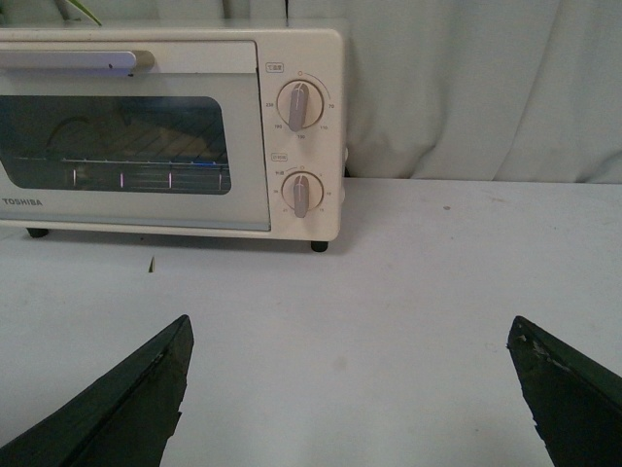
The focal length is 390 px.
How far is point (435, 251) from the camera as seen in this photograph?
40.1 centimetres

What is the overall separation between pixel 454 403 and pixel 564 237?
276 millimetres

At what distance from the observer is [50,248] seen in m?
0.403

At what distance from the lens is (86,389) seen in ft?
0.235

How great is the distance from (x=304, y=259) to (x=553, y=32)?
0.380m

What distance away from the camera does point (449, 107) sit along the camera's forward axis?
0.490m

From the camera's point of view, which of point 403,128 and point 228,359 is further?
point 403,128

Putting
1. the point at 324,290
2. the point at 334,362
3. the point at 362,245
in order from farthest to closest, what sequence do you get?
the point at 362,245
the point at 324,290
the point at 334,362

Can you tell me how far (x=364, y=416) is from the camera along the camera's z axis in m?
0.242

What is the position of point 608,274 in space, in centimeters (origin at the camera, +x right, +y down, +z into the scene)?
(28.6, 3.5, 36.7)

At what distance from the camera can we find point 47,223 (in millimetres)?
383

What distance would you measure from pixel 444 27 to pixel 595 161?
280mm

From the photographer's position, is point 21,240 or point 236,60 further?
point 21,240

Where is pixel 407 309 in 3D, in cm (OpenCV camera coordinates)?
(8.1, 6.0, 32.6)

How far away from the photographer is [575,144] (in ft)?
1.663

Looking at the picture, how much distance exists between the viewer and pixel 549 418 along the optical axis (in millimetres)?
85

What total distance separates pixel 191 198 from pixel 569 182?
509 millimetres

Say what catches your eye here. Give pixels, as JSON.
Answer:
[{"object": "oven", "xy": [166, 127]}]
